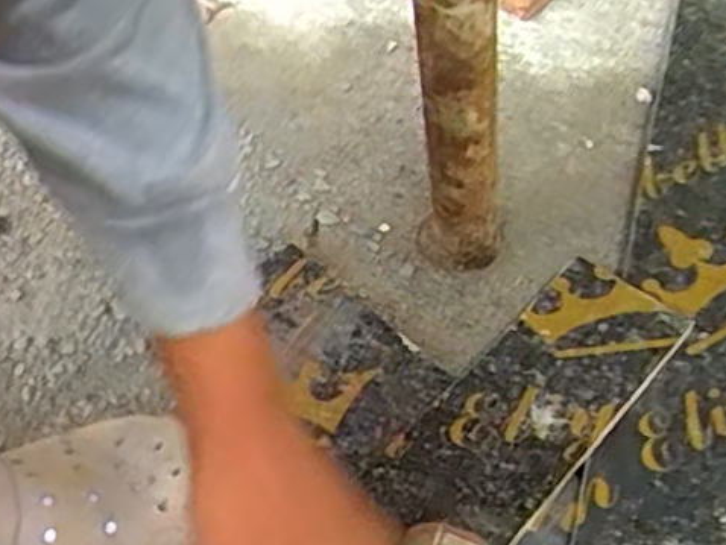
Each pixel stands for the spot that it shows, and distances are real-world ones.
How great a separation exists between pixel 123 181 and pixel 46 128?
0.03 m

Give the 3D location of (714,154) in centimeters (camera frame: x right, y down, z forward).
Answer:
(27.2, -9.1, 67.7)

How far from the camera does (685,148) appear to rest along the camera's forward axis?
2.233 feet

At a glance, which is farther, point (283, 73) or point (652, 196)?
point (283, 73)

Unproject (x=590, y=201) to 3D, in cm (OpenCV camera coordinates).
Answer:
(17.6, -5.5, 68.1)

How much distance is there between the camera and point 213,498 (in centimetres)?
33.8

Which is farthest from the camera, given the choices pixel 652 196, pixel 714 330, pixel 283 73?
pixel 283 73

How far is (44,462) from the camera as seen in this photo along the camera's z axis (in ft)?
1.69

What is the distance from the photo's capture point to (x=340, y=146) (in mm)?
742

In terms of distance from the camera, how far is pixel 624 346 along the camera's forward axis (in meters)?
0.56

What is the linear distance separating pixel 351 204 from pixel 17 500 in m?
0.33

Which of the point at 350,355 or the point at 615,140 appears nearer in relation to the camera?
the point at 350,355

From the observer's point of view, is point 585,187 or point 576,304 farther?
point 585,187

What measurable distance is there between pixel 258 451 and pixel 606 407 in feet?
0.90

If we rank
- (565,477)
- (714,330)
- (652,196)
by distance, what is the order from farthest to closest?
(652,196) → (714,330) → (565,477)

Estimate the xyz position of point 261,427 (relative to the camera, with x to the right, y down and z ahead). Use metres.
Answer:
(-0.039, 0.060, 0.341)

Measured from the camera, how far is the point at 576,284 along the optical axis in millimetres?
600

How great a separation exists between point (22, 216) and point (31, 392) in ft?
0.54

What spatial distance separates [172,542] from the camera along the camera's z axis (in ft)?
1.62

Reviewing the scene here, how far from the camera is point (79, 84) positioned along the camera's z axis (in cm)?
30.5

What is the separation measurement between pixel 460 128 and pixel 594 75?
0.29m

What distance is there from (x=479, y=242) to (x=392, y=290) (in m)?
0.07

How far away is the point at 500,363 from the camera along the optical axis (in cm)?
56.2
